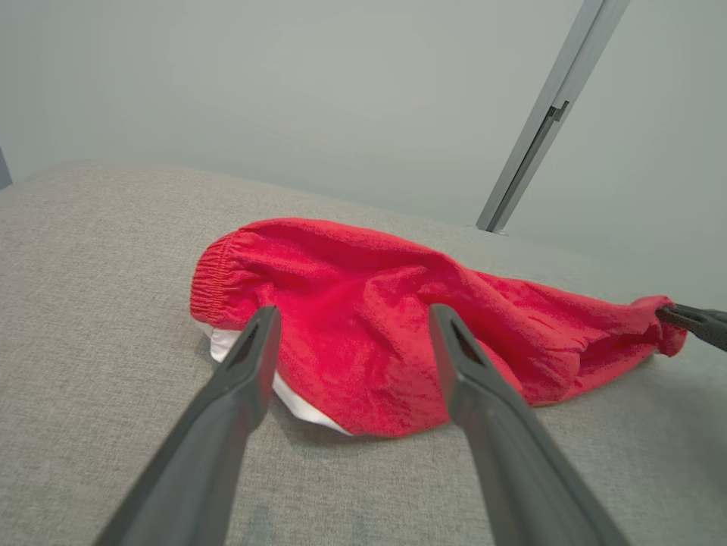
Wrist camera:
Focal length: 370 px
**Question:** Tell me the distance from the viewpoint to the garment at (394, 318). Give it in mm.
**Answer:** 214 mm

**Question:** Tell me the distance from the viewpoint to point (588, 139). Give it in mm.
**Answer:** 676 mm

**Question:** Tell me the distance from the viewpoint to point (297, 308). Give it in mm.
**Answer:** 220 mm

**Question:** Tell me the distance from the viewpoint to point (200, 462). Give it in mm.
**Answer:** 61 mm

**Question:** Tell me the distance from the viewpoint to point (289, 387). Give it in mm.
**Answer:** 188 mm

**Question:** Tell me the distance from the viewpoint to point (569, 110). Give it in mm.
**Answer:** 649 mm

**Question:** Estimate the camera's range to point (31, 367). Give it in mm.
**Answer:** 194 mm

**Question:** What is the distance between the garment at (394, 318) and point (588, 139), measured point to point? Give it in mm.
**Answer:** 662 mm

